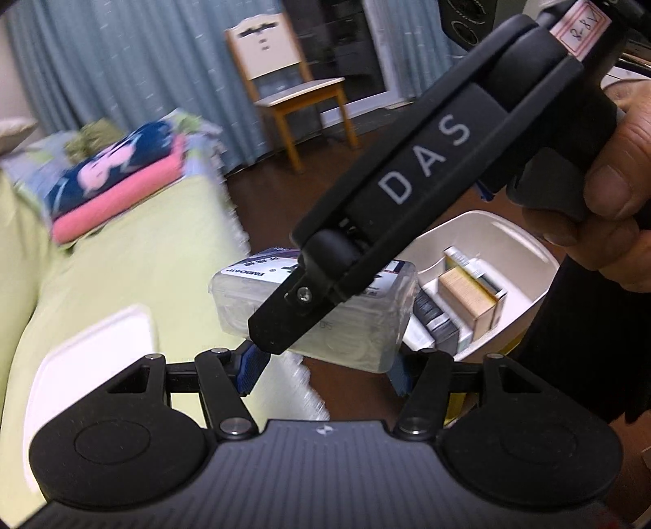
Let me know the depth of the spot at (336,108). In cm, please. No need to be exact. 183 centimetres
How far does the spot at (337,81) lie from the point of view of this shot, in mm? 1306 millimetres
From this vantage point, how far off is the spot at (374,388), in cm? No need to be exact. 63 centimetres
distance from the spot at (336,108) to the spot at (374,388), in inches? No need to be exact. 70 inches
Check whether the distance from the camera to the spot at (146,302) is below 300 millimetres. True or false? False
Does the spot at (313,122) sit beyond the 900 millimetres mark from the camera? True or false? True
